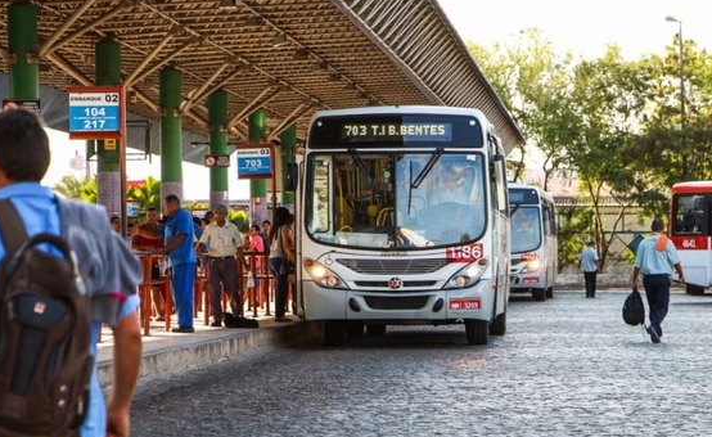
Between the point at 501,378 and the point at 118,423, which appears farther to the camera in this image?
the point at 501,378

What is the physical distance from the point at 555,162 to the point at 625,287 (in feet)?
40.9

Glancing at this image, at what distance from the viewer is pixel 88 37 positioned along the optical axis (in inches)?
1342

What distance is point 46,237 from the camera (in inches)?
160

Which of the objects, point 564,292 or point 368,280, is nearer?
point 368,280

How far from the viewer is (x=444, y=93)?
44137 mm

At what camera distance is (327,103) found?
4896 cm

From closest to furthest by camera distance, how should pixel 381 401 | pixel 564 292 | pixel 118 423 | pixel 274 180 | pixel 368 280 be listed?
pixel 118 423 → pixel 381 401 → pixel 368 280 → pixel 274 180 → pixel 564 292

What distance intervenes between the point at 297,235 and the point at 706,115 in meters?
43.4

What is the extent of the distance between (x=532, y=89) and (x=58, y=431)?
75.9 m

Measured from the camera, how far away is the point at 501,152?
995 inches

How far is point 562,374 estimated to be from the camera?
1699 cm

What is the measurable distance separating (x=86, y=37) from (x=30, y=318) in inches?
1207

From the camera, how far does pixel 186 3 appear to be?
95.1 feet

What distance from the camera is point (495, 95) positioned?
5327 cm

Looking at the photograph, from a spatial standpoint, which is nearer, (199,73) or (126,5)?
(126,5)

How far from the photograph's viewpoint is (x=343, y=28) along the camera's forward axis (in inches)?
1279

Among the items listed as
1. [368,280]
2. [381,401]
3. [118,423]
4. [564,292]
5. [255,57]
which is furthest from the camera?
[564,292]

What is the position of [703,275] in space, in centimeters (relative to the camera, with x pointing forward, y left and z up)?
(4580, -901, -148)

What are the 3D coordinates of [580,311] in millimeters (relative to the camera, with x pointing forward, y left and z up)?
(35485, -4500, -1870)

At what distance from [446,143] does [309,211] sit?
1928 millimetres

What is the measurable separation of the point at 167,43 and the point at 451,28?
6.68 m

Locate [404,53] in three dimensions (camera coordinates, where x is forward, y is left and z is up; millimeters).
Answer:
(34404, -935, 3204)
